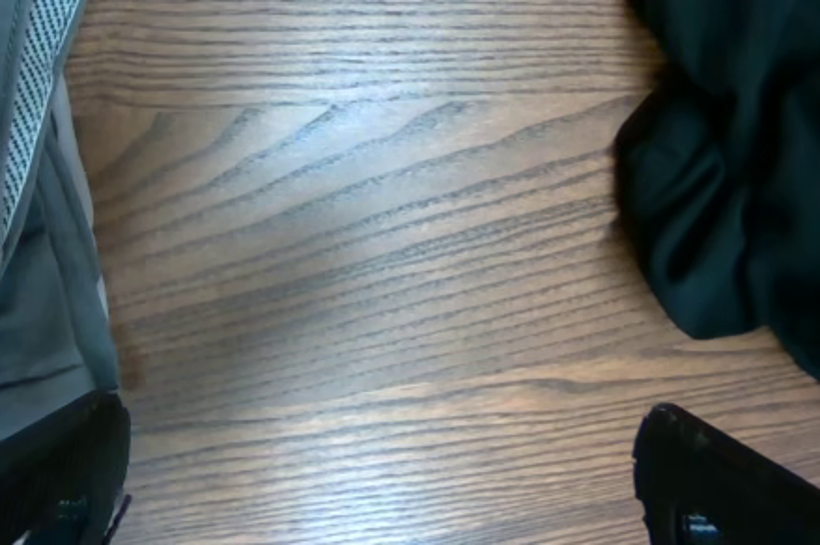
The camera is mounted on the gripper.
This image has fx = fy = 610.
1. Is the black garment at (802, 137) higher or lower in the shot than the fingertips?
Higher
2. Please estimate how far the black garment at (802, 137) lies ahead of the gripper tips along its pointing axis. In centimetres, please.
Around 15.3 centimetres
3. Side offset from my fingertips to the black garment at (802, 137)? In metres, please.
0.162 metres to the right
